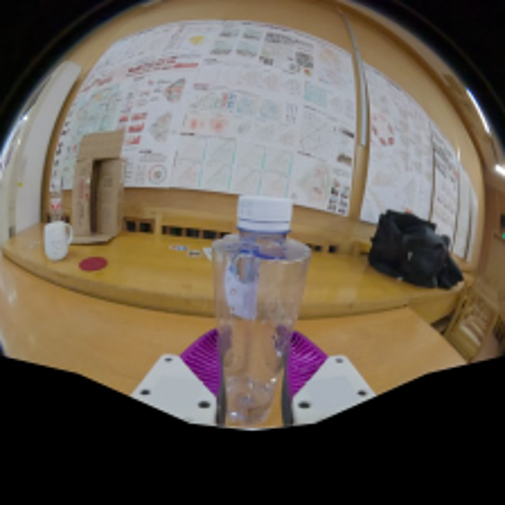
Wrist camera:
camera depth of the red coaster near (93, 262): 39 cm
